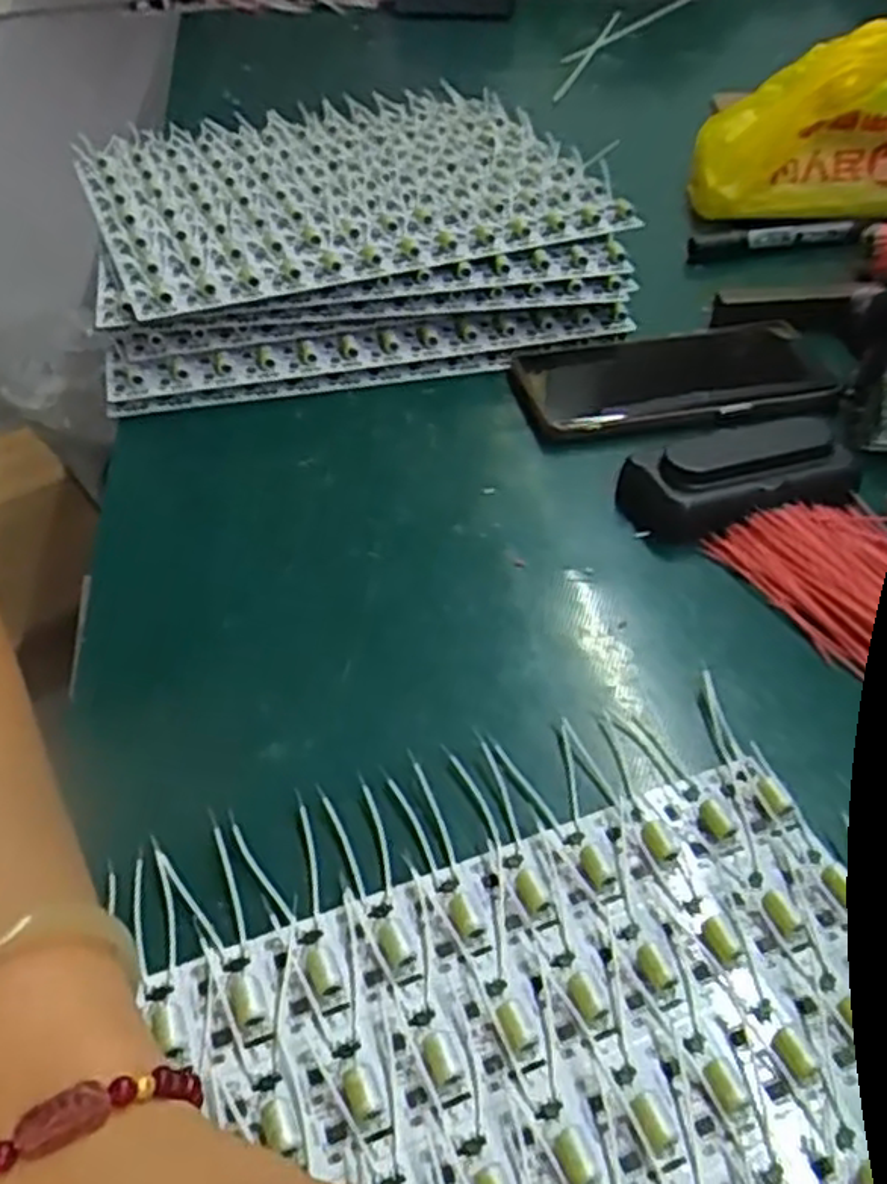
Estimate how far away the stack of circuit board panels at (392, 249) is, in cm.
59.9
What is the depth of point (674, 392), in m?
0.50
